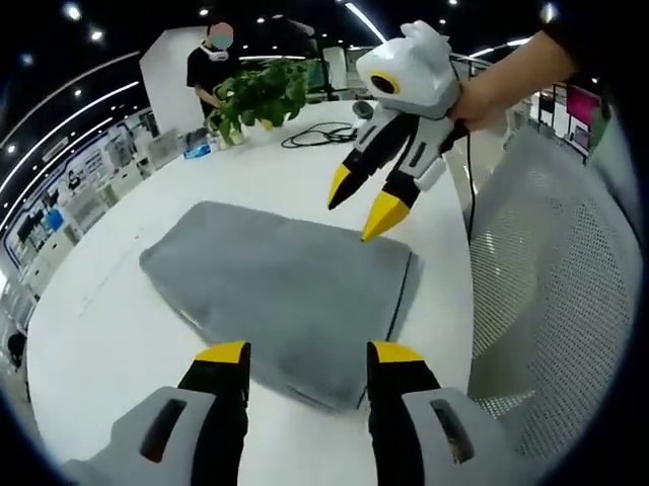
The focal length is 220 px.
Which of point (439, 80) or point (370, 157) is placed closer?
point (439, 80)

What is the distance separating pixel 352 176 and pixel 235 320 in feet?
0.621

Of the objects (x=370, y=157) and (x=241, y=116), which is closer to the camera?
(x=370, y=157)

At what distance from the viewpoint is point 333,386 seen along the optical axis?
0.452 ft

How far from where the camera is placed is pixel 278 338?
0.573 feet

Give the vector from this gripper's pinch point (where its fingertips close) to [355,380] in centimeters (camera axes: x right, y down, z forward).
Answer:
(3.1, 5.1, 1.4)

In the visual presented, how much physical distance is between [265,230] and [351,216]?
4.78 inches

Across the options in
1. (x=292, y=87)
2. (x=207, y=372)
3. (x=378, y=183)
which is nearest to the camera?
(x=207, y=372)

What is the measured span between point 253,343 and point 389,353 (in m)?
0.129

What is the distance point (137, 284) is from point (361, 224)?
359mm

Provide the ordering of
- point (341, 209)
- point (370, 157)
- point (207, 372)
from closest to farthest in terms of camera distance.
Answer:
point (207, 372) < point (370, 157) < point (341, 209)

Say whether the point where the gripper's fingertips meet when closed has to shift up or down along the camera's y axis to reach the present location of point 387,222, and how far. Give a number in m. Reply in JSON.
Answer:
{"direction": "up", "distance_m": 0.072}

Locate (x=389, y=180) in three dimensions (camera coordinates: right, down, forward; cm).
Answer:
(6.3, -5.8, 17.6)

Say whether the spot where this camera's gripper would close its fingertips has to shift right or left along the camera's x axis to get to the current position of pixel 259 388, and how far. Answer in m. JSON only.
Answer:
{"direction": "left", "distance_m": 0.046}

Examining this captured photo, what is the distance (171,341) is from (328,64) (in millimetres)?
1992

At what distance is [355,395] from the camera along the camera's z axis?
12.9cm

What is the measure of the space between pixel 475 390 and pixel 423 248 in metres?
0.170

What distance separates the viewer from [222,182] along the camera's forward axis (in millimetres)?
461

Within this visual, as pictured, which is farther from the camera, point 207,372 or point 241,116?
point 241,116

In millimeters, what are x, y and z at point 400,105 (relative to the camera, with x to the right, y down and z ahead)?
(77, -132, 159)

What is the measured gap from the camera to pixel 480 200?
24.7 centimetres

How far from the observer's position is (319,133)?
2.151 ft

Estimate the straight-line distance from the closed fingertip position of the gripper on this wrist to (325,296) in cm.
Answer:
7.7

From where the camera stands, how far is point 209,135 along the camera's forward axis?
2.217ft

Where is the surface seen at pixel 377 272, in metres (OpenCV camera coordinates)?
(0.060, 0.027, 0.211)

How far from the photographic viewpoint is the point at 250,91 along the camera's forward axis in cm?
50.4

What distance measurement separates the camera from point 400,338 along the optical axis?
0.164 m
